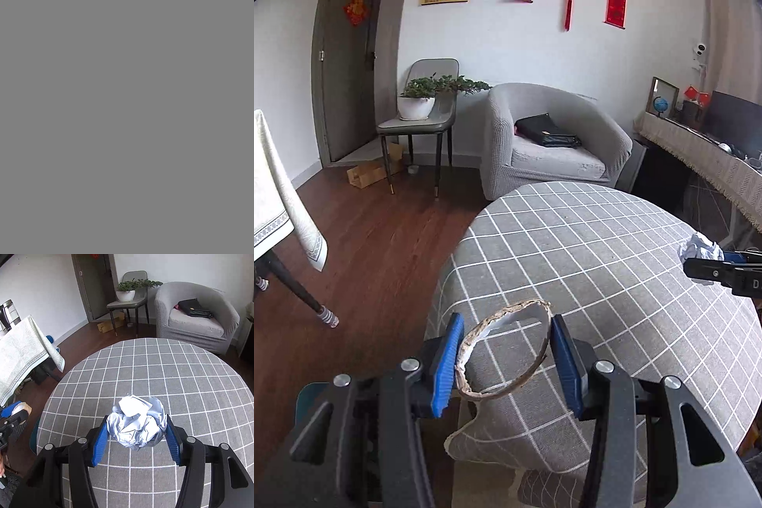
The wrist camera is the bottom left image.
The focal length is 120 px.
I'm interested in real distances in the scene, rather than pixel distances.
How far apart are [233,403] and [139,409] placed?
20.7 cm

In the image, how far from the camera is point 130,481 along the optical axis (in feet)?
0.404

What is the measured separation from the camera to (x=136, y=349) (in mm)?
312

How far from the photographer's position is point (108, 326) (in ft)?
5.226

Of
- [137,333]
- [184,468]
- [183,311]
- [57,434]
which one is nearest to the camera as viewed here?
[184,468]

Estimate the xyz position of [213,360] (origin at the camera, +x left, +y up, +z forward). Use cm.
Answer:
(-21.8, 5.4, 24.4)

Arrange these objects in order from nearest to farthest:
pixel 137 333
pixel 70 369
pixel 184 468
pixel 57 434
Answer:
1. pixel 184 468
2. pixel 57 434
3. pixel 70 369
4. pixel 137 333

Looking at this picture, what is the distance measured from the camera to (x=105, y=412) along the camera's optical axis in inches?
8.07

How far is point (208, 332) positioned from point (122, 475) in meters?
1.023

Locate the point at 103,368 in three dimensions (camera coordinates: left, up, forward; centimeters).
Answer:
(5.7, 3.1, 28.5)

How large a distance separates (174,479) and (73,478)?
145mm

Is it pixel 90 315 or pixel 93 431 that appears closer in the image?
pixel 93 431

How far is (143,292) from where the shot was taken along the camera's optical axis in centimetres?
114.4

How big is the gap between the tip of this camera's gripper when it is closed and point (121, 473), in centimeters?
9.2

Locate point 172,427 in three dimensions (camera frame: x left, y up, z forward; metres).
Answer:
(-0.036, -0.037, 0.086)

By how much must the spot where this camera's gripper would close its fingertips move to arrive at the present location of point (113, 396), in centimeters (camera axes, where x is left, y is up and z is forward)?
(3.7, 1.3, 9.9)

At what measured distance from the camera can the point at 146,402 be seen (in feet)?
0.337

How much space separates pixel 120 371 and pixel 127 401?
0.169m

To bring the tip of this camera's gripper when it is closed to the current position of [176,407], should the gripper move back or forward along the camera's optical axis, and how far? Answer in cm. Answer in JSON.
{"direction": "forward", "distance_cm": 6.0}

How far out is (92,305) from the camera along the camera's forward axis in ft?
6.631

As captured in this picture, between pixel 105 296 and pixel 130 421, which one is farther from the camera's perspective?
pixel 105 296

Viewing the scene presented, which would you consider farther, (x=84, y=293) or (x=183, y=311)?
(x=84, y=293)

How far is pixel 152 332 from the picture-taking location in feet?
4.625

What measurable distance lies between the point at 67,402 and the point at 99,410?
8.4cm

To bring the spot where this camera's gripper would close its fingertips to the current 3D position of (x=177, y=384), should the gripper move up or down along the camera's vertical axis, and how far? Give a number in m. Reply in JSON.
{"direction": "up", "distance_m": 0.036}

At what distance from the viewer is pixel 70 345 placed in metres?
1.608

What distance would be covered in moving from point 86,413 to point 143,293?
58.58 inches
